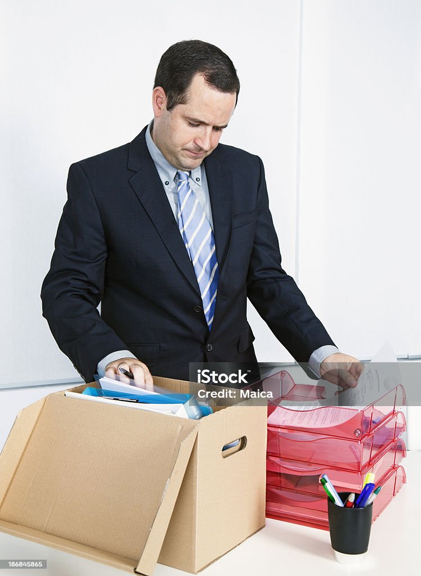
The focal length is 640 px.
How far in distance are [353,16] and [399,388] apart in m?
2.02

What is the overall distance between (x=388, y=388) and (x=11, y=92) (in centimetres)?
168

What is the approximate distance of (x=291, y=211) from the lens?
2.78 m

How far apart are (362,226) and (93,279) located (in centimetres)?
154

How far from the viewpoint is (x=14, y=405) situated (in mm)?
2381

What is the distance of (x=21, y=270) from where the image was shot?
7.66 ft

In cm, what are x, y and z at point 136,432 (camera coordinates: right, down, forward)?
(-12, 22, 100)

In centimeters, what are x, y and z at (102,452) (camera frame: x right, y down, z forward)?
(-17, 26, 101)

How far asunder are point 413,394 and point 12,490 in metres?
2.31

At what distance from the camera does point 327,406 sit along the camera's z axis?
1.19 meters

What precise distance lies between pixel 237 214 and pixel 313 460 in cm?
91

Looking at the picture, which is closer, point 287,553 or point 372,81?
point 287,553

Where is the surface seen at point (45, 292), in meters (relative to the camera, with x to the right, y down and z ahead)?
(-0.44, 0.01, 1.73)

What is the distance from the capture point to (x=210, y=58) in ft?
5.38

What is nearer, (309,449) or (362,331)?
(309,449)

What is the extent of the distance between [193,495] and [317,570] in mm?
236

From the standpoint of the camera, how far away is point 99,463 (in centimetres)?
101

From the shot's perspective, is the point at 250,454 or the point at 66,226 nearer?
the point at 250,454

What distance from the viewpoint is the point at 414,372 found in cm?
305

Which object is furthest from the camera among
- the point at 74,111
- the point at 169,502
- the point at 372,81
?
the point at 372,81

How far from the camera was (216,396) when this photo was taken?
119 cm

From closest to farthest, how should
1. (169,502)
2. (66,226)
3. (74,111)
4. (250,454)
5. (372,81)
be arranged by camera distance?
(169,502)
(250,454)
(66,226)
(74,111)
(372,81)

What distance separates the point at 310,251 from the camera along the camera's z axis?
9.27ft
